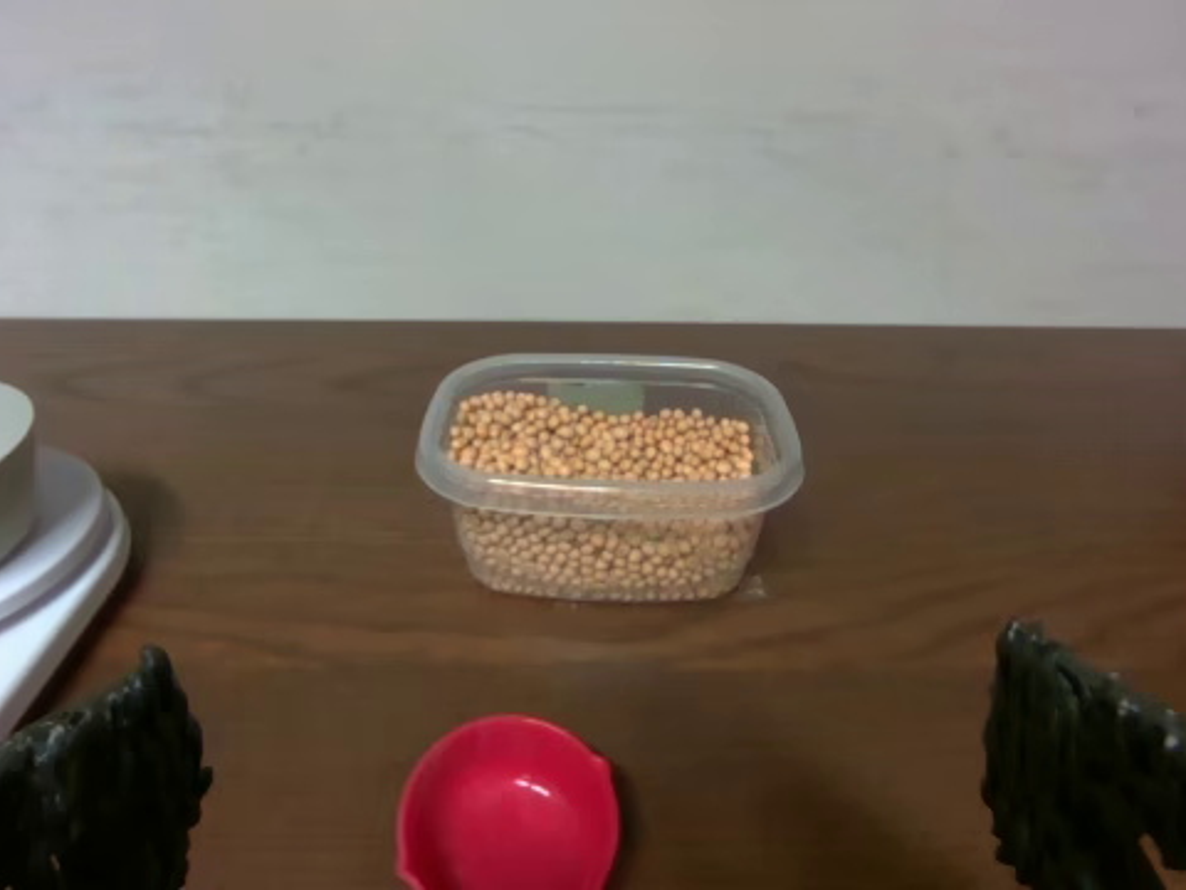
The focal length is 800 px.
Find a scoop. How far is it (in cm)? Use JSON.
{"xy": [512, 804], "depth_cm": 25.5}
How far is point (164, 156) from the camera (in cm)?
55.8
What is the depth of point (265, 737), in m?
0.293
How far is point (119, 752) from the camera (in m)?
0.083
